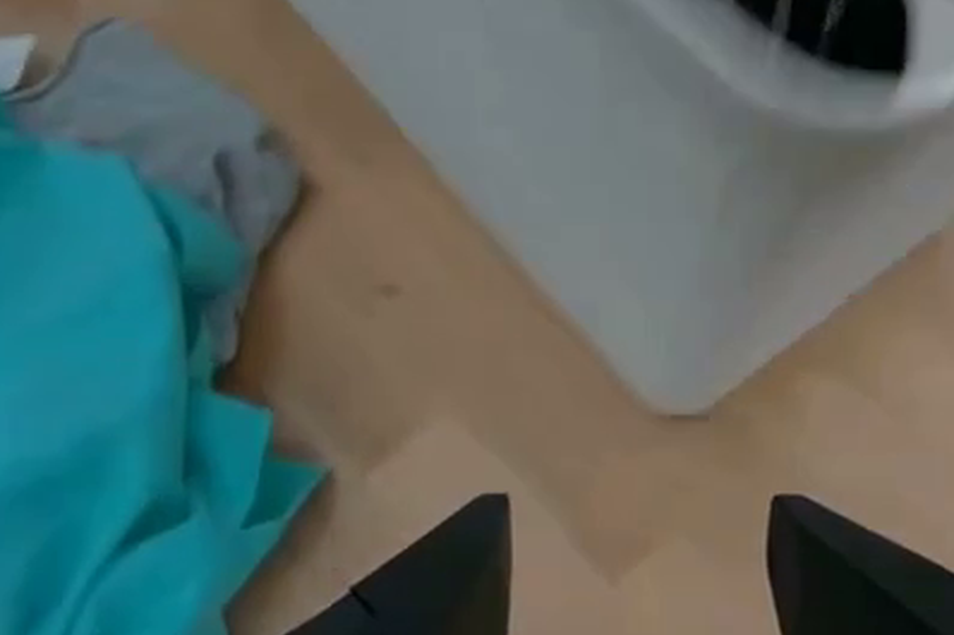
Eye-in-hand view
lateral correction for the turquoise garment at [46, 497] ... left
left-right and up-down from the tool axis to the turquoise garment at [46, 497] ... 0.180 m to the left / 0.065 m down
